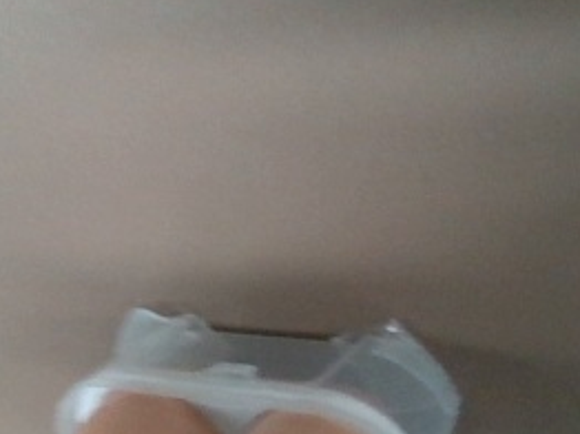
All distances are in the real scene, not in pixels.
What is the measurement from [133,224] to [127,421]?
0.056m

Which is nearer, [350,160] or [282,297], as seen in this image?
[350,160]

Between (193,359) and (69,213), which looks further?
(69,213)

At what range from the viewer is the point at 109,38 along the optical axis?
0.215 metres

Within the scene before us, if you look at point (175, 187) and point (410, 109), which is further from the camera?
point (175, 187)

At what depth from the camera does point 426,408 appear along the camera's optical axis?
0.203 meters

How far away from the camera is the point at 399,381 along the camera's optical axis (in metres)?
0.202

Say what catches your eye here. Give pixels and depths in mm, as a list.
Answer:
- box [426, 404]: 204 mm

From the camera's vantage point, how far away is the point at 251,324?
23.1 cm

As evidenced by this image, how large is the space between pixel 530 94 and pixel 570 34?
1.4cm

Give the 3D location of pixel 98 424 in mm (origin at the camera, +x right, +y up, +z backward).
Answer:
(-48, -52, -207)

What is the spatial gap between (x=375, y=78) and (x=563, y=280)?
60 mm

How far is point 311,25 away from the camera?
0.633 ft

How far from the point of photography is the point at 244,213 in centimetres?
21.8

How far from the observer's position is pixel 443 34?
183 mm

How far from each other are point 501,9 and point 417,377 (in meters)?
0.085

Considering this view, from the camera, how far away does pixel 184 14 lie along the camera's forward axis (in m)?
0.205

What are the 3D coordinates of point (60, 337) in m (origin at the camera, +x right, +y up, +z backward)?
(-0.073, -0.038, -0.264)
